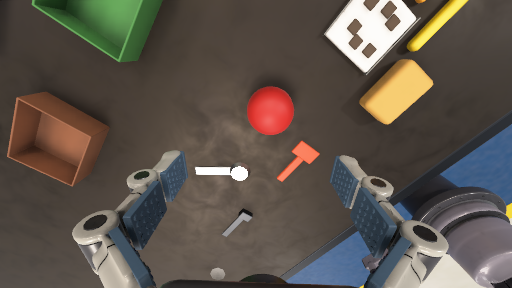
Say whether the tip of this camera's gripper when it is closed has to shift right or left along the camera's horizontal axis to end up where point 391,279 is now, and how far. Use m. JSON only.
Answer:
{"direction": "right", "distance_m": 0.042}

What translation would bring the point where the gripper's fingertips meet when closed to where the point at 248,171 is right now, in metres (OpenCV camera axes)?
(-0.017, 0.039, 0.241)

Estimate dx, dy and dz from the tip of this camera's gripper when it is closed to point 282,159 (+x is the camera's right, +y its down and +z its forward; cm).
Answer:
(5.1, 1.5, 23.8)

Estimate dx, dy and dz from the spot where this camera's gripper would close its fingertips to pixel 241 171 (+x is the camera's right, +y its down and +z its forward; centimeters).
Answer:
(-3.1, 3.9, 23.8)

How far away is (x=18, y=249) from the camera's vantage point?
516 mm

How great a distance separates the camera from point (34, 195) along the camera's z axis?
42.9 cm

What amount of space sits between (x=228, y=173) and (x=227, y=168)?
0.012 m

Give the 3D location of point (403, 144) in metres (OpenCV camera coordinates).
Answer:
(0.280, 0.001, 0.358)

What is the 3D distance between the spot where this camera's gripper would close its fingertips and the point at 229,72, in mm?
217

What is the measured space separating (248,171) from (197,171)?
0.105 m

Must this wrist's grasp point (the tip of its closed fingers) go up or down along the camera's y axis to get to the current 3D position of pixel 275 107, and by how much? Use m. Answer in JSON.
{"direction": "up", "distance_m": 0.070}

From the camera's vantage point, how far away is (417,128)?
1.127 feet

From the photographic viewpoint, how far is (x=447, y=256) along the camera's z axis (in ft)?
6.007

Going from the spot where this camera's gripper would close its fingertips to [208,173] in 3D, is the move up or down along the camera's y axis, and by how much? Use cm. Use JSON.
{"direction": "down", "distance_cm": 4.5}

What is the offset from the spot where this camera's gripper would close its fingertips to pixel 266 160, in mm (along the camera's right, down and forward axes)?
(19, 17, 239)

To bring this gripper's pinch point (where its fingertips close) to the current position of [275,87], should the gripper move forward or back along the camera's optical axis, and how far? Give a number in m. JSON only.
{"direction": "forward", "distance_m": 0.160}

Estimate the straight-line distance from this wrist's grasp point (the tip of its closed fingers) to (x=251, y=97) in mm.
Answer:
187

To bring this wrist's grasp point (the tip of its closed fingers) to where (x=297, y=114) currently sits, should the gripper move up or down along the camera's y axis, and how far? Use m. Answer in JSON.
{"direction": "up", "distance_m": 0.068}

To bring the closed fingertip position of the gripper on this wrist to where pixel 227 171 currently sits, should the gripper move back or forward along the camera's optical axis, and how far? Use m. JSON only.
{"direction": "forward", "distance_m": 0.246}
